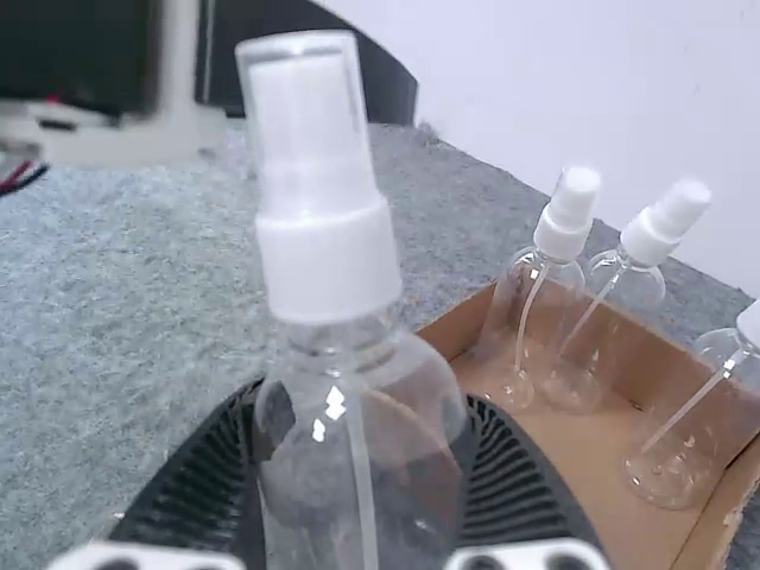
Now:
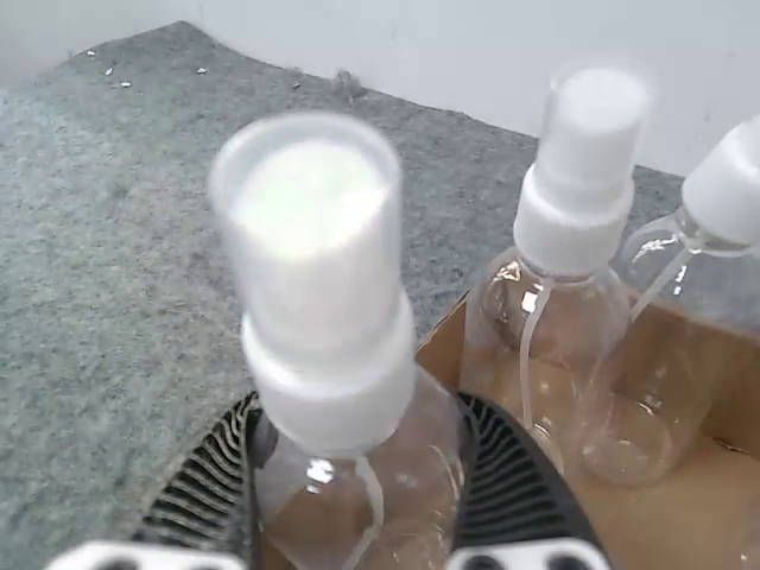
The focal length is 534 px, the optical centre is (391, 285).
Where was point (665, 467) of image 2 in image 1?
[595, 408]
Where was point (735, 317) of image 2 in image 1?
[643, 312]
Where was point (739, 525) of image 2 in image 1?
[632, 446]
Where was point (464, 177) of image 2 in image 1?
[501, 217]
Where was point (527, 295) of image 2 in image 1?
[534, 272]
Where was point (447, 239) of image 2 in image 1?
[483, 255]
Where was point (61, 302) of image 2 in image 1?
[218, 239]
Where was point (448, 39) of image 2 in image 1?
[509, 118]
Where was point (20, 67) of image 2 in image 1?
hidden
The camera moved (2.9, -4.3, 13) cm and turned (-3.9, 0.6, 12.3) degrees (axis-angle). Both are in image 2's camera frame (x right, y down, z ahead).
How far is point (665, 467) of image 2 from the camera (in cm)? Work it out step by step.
Same point in image 1: (595, 408)
Lens distortion: small
Without the rotation = (595, 408) rotated by (3.9, -0.6, -12.3) degrees = (604, 325)
Shift in y = 325 - 467 = -142 px
Pixels from centre = 325 - 285 = 40 px
Depth = (focal length · move down - pixels from centre · move ahead) / shift = (534 · (-4.3) - 40 · 13) / (-142) = (-2296.2 - 520) / (-142) = -2816.2 / (-142) = 19.8 cm
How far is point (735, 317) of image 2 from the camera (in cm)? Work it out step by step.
Same point in image 1: (643, 312)
Lens distortion: small
Without the rotation = (643, 312) rotated by (3.9, -0.6, -12.3) degrees = (633, 222)
Shift in x = 633 - 735 = -102 px
Pixels from centre = 633 - 391 = 242 px
Depth = (focal length · move right - pixels from centre · move ahead) / shift = (534 · 2.9 - 242 · 13) / (-102) = (1548.6 - 3146) / (-102) = -1597.4 / (-102) = 15.7 cm
